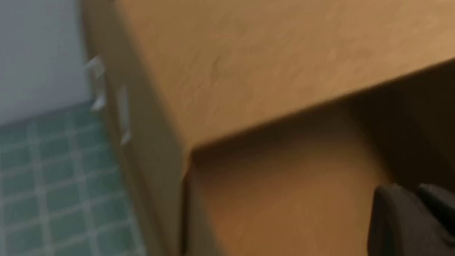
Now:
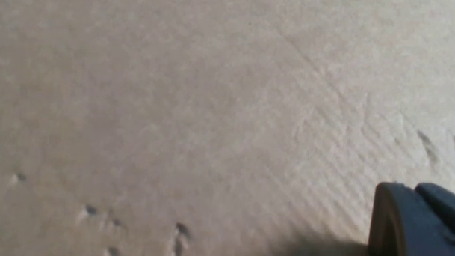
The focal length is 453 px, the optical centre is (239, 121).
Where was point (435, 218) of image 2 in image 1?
on the gripper
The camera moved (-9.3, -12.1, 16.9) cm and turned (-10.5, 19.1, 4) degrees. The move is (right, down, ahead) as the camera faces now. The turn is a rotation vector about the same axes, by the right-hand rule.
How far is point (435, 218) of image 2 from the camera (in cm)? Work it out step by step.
Match in image 1: it moves with the camera, so can't triangulate
Estimated depth ≈ 9.2 cm
